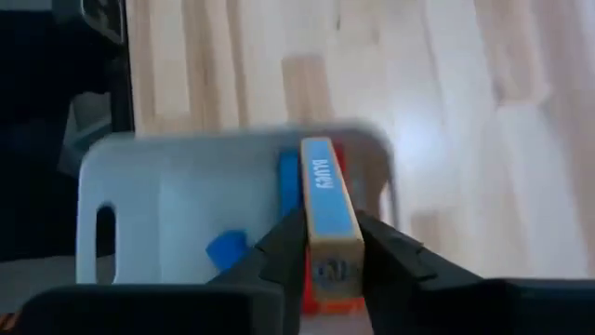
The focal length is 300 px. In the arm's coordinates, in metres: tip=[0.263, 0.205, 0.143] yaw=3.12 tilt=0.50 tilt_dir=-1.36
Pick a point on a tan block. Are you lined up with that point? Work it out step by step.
Tan block: at (331, 223)
Spot straight below the gripper: (332, 218)
Gap right in the image ≈ 0.000 m
Gap up in the image ≈ 0.000 m
Image right, in the arm's axes = (cos(yaw), sin(yaw)) = (cos(3.12), sin(3.12)) = (-1.000, 0.022)
Image up, in the arm's axes = (-sin(yaw), cos(yaw)) = (-0.022, -1.000)
Move = gap right × image right + gap up × image up = 0.000 × (-1.000, 0.022) + 0.000 × (-0.022, -1.000) = (0.000, 0.000) m
New position = tip + move = (0.263, 0.205) + (0.000, 0.000) = (0.263, 0.205) m
Length of the move = √(0.000² + 0.000²) = 0.000 m
Lined up (within 0.02 m)? 0.000 < 0.02, so yes
